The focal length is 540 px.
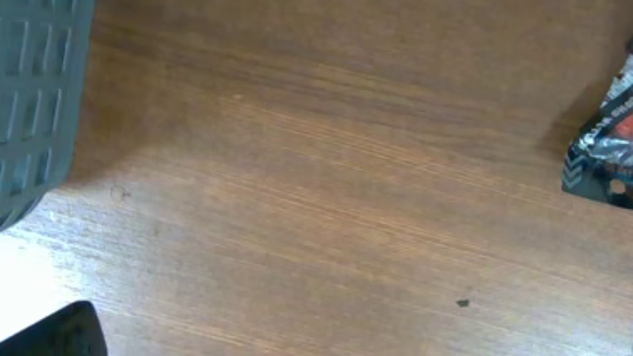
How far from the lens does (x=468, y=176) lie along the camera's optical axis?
35.6cm

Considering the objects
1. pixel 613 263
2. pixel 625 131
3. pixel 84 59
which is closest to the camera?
pixel 625 131

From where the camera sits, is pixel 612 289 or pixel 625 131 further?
pixel 612 289

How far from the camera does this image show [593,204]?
34.6 centimetres

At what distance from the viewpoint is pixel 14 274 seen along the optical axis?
0.42 metres

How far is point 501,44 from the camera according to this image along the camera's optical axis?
0.34 meters

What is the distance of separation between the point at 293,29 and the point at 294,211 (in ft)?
0.40

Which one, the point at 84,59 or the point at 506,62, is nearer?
the point at 506,62

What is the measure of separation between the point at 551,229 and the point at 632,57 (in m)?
0.12

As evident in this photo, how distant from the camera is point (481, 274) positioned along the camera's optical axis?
0.36 metres

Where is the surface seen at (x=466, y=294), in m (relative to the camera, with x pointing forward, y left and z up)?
(0.369, -0.104, -0.080)

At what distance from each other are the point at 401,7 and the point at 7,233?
1.046ft

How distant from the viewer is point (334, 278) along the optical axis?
0.38 m

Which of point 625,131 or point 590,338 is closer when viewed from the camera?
point 625,131

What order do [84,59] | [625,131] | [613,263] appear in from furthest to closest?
[84,59] > [613,263] > [625,131]

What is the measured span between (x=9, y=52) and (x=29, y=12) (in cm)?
2.5

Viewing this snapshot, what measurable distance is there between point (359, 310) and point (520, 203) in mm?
132

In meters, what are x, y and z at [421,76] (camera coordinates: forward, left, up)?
(0.350, -0.070, 0.067)

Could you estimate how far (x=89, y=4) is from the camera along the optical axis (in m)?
0.37

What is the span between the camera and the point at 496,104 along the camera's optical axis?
34.5 cm

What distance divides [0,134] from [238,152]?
13.6cm

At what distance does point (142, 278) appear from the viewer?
403mm

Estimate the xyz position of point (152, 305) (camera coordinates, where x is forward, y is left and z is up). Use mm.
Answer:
(405, 114, -89)
